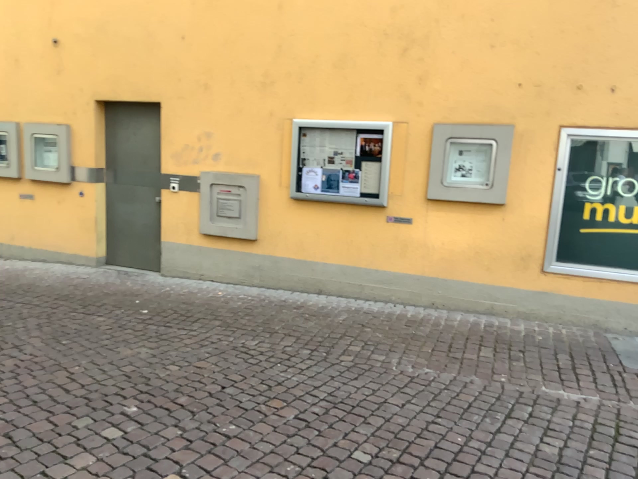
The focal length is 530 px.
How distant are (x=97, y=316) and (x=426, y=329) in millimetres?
3038

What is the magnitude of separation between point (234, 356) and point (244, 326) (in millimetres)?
847

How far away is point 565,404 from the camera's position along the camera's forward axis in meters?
3.31

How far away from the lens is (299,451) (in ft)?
8.61

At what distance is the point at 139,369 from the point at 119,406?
1.99 ft

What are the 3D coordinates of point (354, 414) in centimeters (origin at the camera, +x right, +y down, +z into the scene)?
(23, 101, 306)

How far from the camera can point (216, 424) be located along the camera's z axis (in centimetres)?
285

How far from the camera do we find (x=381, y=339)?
175 inches

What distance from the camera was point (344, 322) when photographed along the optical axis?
497cm

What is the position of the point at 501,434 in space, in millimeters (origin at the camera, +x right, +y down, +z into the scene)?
(1032, 1070, 2898)

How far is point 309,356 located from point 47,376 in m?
1.78

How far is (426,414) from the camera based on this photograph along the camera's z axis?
3.10m

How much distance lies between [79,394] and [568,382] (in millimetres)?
3196

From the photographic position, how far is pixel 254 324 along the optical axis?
487cm

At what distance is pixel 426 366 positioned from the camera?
3.85 m

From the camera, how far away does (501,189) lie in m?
4.95

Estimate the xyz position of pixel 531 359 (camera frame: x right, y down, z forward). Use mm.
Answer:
(1658, 912, 4016)
